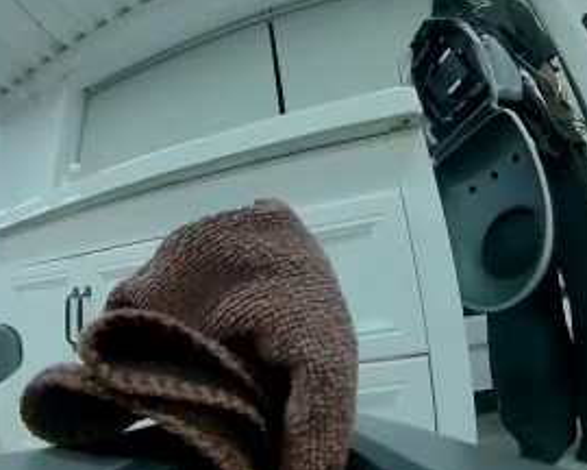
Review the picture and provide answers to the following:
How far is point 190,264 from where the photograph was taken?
0.246ft

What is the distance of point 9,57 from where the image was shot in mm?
2397

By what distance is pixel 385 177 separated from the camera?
1.534 ft

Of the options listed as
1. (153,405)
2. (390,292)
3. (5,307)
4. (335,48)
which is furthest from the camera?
(335,48)

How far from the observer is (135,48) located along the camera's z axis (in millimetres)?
2434

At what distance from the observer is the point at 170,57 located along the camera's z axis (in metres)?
2.467

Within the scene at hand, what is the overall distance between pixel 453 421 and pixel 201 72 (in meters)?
2.620

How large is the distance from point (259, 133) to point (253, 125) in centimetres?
2.1

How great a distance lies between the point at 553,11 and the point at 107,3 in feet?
10.753

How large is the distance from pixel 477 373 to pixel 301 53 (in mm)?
2164

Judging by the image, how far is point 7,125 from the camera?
2.792 meters

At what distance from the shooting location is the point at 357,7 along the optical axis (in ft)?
6.800

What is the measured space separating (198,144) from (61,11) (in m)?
3.020

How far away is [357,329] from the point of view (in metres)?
0.432

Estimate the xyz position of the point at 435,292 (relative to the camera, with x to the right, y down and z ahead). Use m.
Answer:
(0.190, 0.076, 0.414)

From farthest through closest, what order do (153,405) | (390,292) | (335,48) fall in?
1. (335,48)
2. (390,292)
3. (153,405)

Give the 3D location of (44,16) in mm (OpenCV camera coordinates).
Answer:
(-2145, -1911, 2126)

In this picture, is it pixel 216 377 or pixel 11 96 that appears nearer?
pixel 216 377

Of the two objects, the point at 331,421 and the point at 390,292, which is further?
the point at 390,292

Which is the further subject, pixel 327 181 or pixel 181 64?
pixel 181 64

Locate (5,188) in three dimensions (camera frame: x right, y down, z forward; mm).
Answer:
(-2749, -462, 2521)

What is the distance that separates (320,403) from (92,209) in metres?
0.685

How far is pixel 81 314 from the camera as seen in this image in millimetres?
556
